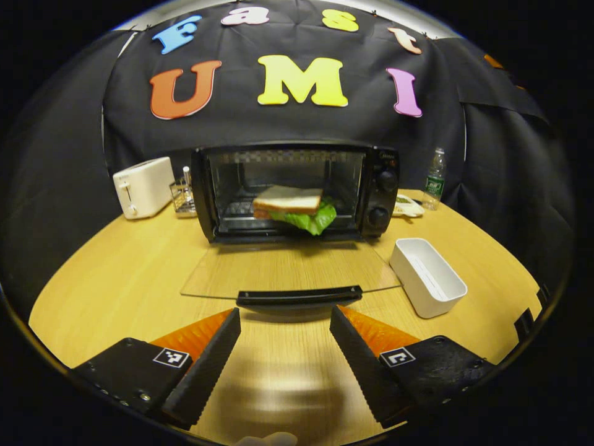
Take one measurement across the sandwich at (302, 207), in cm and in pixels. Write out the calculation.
Actual size ≈ 13.3 cm
Edges: (259, 194), (335, 217)
Apparent size = √((335 - 259)² + (217 - 194)²) = 79 px
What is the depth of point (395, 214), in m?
0.417
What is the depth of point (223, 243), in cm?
32.2
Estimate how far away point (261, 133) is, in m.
0.578
